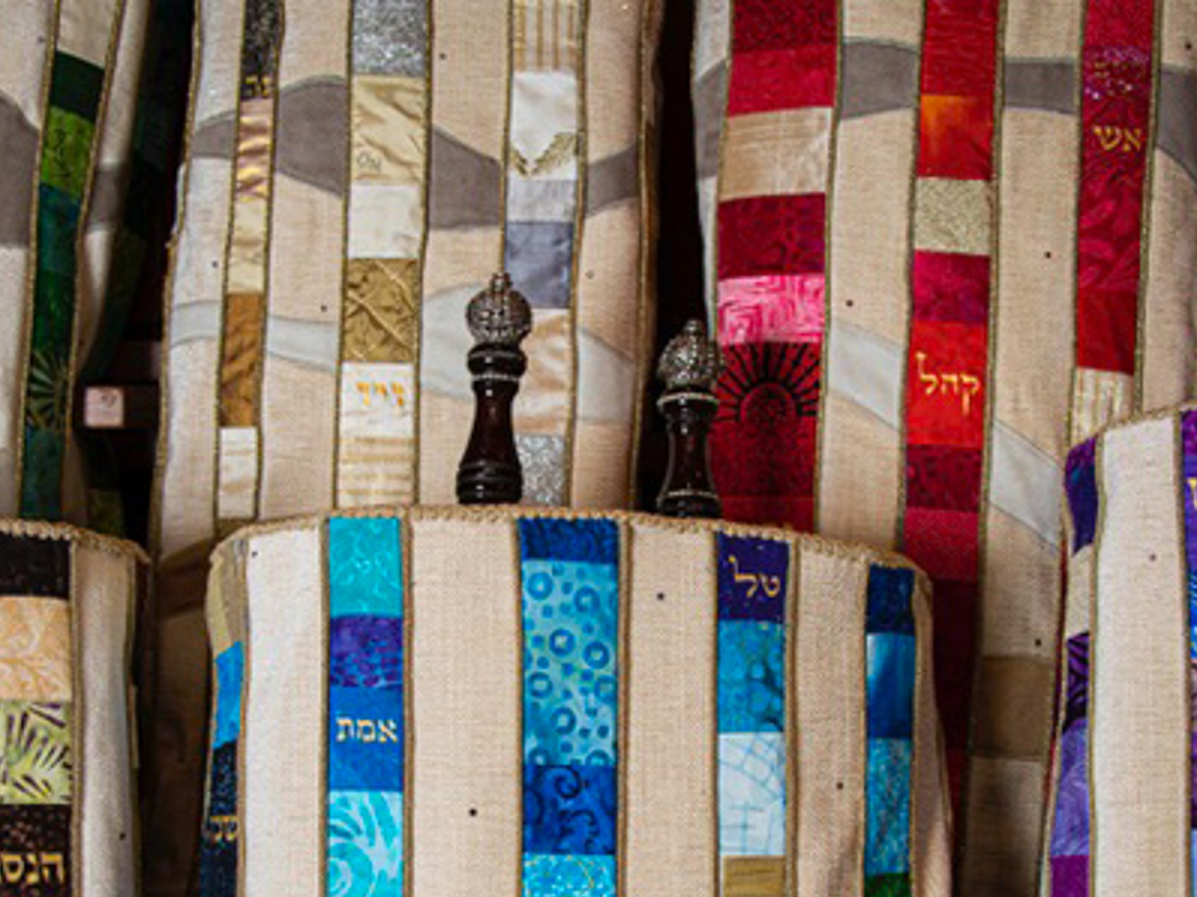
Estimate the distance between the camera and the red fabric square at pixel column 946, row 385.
5 ft

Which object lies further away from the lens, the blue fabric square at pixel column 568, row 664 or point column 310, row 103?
Point column 310, row 103

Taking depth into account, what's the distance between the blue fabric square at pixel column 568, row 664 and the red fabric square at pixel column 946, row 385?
1 ft

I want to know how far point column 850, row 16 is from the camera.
5 ft

